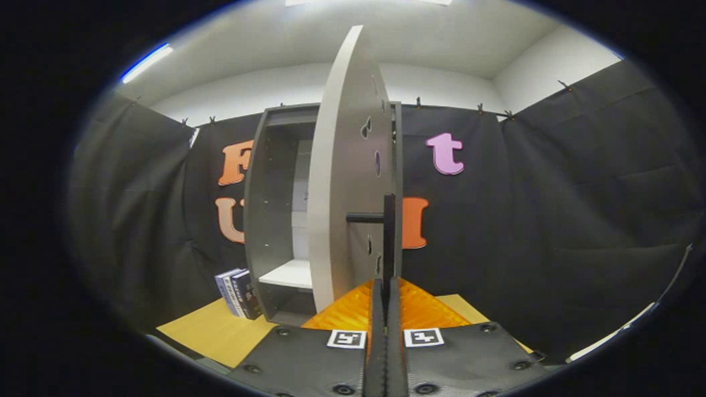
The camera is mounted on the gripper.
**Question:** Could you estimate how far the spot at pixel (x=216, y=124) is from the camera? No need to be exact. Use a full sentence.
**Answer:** The spot at pixel (x=216, y=124) sits 1165 mm from the camera.

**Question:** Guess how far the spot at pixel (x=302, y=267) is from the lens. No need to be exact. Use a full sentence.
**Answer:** Seen from the camera, the spot at pixel (x=302, y=267) lies at a depth of 772 mm.

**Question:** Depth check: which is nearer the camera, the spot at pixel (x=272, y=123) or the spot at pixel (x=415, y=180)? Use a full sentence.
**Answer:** Of the spot at pixel (x=272, y=123) and the spot at pixel (x=415, y=180), the camera is closer to the spot at pixel (x=272, y=123).

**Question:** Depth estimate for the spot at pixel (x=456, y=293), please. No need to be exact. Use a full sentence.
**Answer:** The distance from the camera to the spot at pixel (x=456, y=293) is 998 mm.

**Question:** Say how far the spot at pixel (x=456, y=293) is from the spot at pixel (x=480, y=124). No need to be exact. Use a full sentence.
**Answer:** Measured point to point, the spot at pixel (x=456, y=293) and the spot at pixel (x=480, y=124) are 1109 mm apart.

